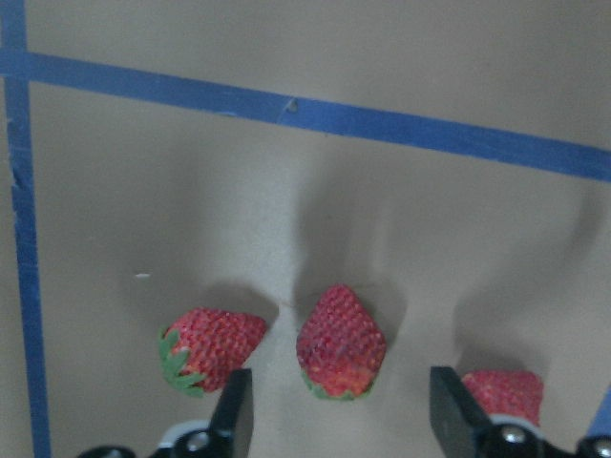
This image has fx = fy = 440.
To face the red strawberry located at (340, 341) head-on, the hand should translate 0 cm to the left and 2 cm up.
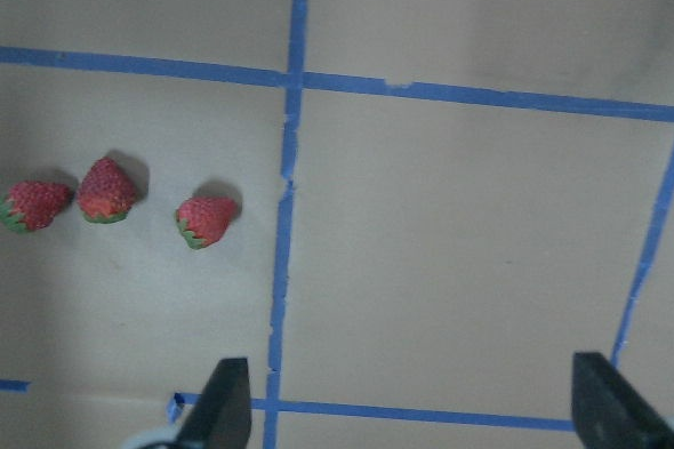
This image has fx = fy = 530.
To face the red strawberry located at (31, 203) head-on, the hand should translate 21 cm to the left and 3 cm up.
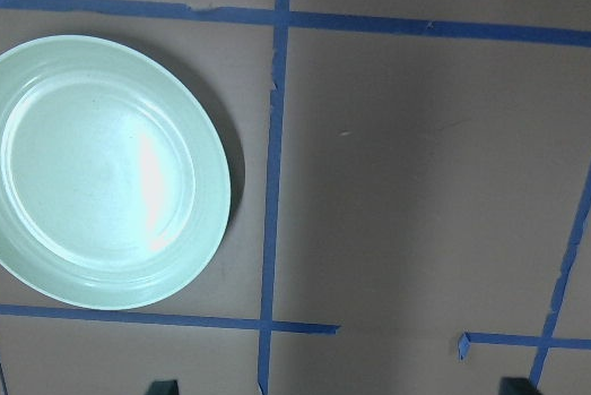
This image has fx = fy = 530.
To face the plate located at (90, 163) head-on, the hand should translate 17 cm to the left and 6 cm up.
